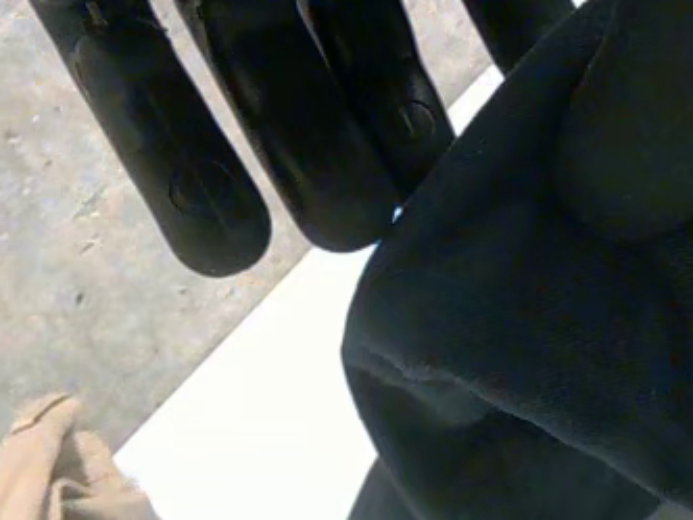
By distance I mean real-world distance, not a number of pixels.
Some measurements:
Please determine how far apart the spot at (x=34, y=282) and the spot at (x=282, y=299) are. ~17.3 centimeters
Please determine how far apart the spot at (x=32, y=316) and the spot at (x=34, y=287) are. ~2.1 centimeters
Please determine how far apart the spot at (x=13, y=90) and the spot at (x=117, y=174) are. ~8.6 centimeters
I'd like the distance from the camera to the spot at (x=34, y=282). The spot at (x=34, y=282) sits about 59.8 centimeters away.
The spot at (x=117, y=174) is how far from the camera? The spot at (x=117, y=174) sits about 61.0 centimeters away.
